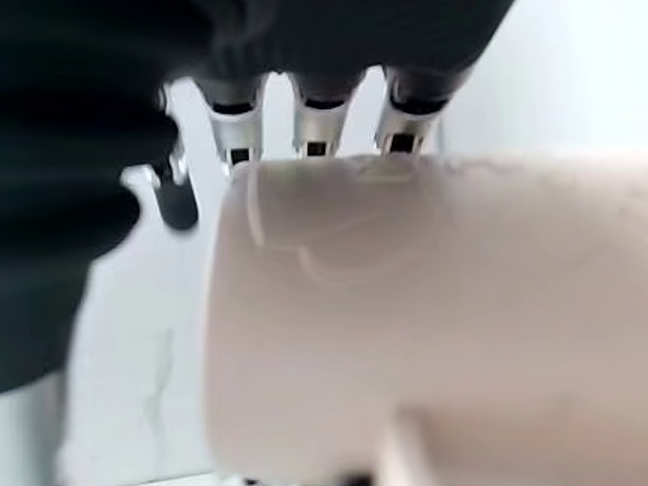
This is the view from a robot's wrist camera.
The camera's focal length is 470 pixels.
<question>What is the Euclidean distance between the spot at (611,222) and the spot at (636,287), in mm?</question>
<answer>12 mm</answer>
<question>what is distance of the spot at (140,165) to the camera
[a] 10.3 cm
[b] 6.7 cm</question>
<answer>[b]</answer>
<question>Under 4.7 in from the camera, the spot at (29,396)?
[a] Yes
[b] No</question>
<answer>[a]</answer>
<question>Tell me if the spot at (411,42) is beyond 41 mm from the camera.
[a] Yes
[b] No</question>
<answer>[a]</answer>
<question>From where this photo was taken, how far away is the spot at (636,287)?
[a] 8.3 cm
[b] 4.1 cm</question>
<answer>[a]</answer>
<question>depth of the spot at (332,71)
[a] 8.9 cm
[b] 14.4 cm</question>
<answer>[a]</answer>
